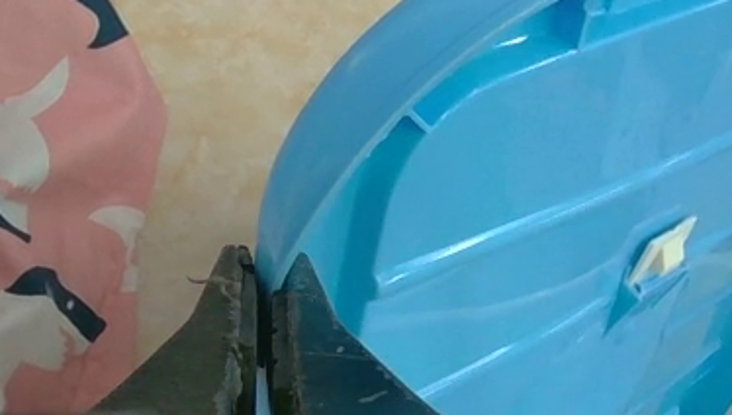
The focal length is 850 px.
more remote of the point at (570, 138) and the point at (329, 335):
the point at (570, 138)
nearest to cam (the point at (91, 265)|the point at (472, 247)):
the point at (472, 247)
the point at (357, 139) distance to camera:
11.5 cm
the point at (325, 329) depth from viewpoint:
10.6 cm
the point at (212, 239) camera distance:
45.1 cm
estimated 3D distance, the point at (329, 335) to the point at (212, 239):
35.6 cm
